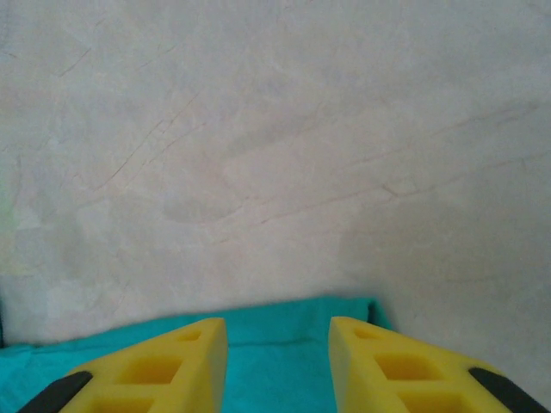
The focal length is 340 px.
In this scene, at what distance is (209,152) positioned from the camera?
0.142 meters

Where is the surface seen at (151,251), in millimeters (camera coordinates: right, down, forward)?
(-62, 23, 174)

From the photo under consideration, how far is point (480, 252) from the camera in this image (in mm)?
93

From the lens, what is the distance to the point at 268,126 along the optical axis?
12.4 centimetres

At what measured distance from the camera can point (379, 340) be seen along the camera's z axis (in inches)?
2.97

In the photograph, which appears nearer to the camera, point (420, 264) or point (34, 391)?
point (420, 264)

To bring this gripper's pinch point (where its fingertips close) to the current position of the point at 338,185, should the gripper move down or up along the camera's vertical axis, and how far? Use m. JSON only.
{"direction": "up", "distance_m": 0.043}

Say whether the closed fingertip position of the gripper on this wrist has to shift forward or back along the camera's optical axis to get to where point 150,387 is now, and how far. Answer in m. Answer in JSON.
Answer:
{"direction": "back", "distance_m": 0.033}

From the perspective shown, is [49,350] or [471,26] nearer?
[471,26]

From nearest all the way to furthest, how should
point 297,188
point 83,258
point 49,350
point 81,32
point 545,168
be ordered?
point 545,168, point 297,188, point 81,32, point 83,258, point 49,350

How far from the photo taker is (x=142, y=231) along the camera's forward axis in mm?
176

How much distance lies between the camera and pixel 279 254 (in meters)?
0.131

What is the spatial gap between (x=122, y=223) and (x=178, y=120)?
71 mm

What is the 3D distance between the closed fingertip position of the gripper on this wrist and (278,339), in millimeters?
46

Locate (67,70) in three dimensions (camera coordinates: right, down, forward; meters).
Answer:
(-0.116, -0.078, 0.190)

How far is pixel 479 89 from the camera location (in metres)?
0.087

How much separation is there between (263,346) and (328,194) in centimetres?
7.0

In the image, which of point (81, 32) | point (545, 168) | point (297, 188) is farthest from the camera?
point (81, 32)

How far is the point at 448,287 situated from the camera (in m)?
0.099

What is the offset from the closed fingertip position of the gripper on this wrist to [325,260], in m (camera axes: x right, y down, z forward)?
(0.018, -0.016, 0.028)

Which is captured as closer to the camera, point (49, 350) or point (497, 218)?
point (497, 218)

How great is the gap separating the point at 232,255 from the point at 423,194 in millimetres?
80

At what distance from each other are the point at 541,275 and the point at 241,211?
0.098m

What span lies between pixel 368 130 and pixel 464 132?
0.026 metres

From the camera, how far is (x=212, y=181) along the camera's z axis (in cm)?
14.3

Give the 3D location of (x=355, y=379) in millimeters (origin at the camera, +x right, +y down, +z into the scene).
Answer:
(16, 34, 66)

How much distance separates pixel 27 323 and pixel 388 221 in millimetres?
317
